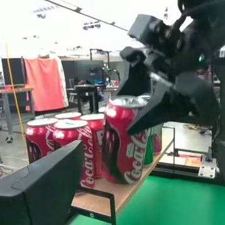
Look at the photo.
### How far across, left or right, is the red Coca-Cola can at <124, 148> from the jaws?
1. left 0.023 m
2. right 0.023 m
1

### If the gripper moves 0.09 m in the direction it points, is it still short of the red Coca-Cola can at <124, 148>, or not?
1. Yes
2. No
1

